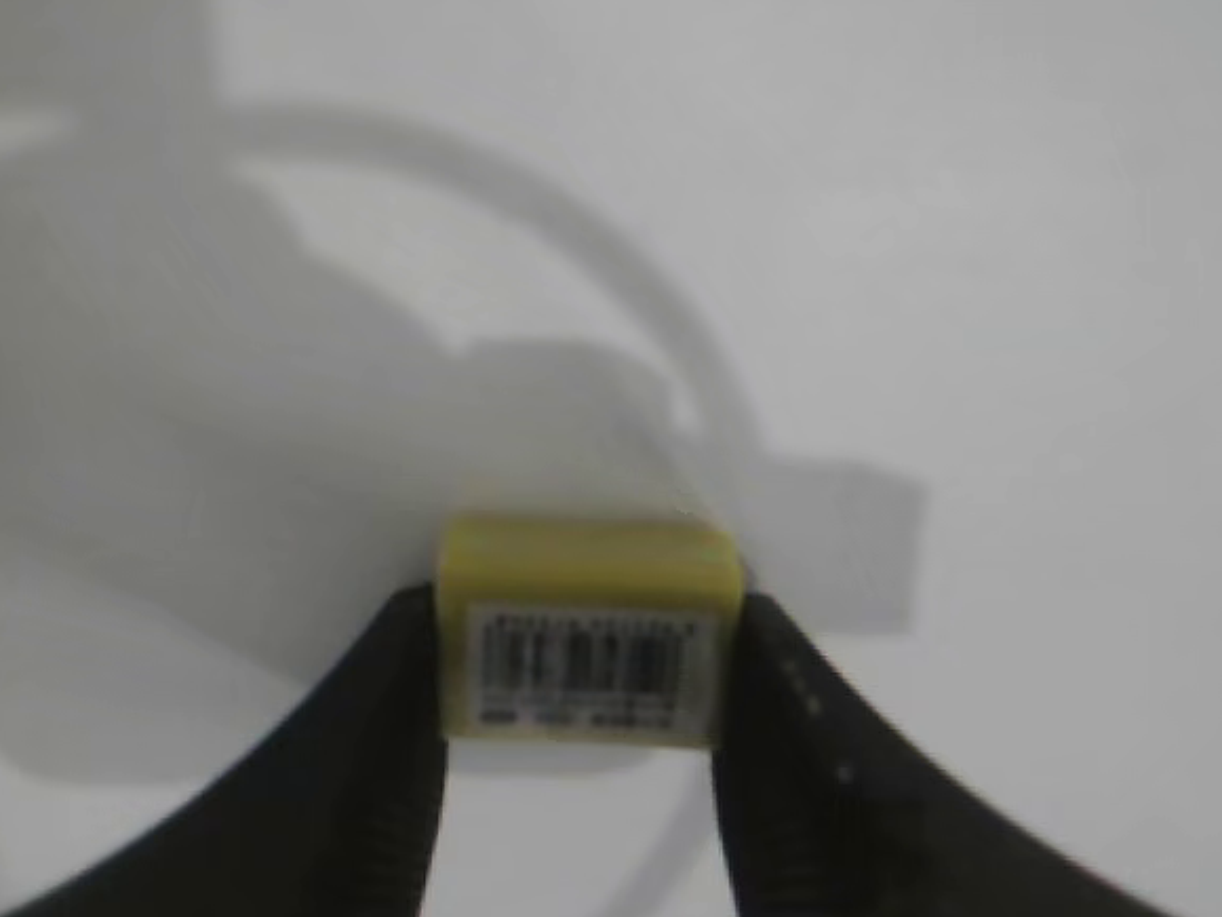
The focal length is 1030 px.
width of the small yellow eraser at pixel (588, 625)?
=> Just about 3.1 centimeters.
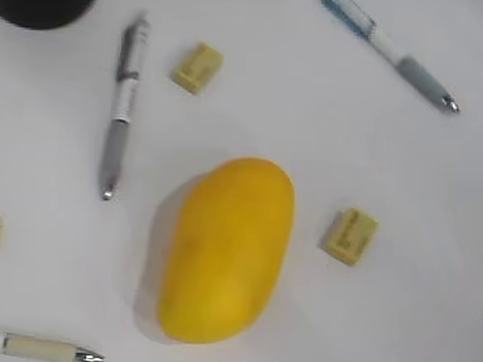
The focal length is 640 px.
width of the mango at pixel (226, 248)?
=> Just about 6.3 centimeters.
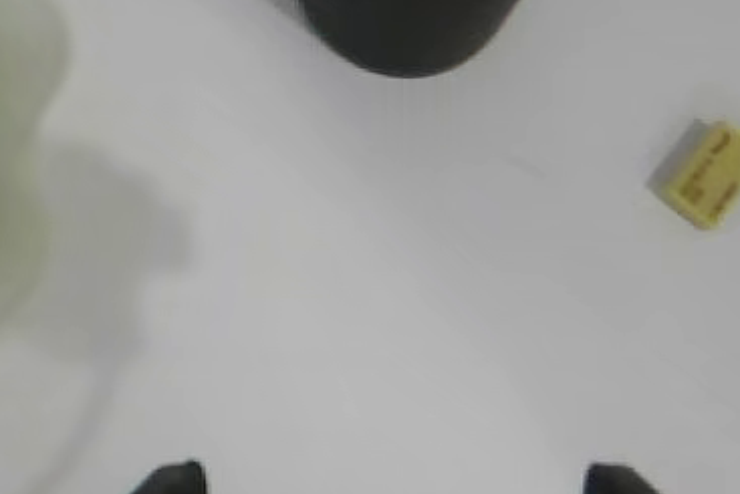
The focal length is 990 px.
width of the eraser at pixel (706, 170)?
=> Just about 2.8 centimeters.
